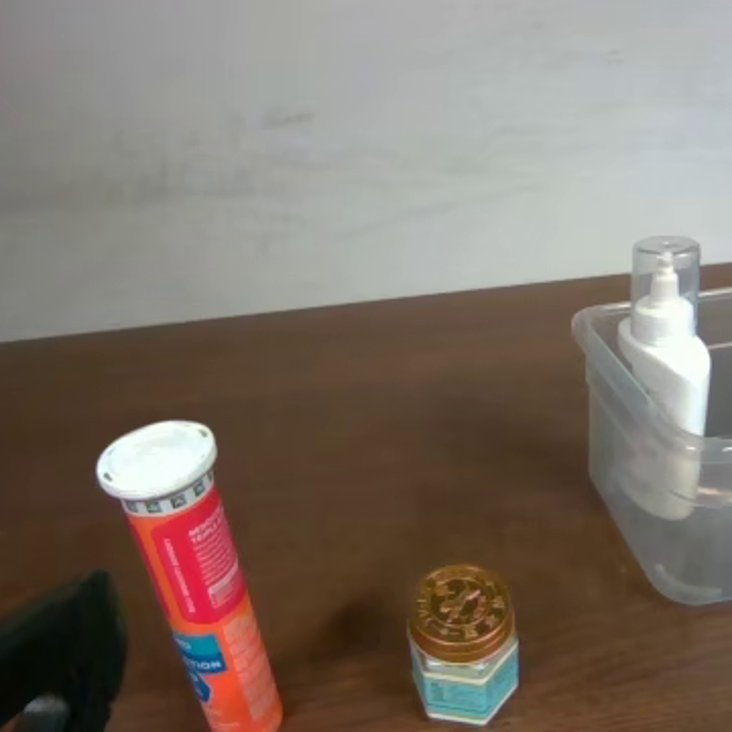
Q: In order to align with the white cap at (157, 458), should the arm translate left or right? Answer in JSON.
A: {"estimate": "left"}
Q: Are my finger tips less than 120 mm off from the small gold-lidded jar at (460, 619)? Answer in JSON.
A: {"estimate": false}
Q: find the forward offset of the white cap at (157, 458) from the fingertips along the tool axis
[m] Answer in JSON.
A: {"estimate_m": 0.09}
